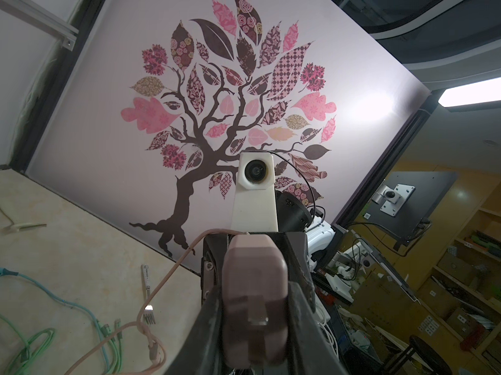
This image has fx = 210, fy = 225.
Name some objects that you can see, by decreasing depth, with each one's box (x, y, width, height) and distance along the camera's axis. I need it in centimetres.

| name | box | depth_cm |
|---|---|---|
| cardboard box | [446, 308, 32, 30] | 241.0 |
| black monitor | [361, 172, 96, 78] | 61.7 |
| metal fork | [142, 264, 14, 60] | 49.4 |
| white webcam | [231, 152, 47, 80] | 20.6 |

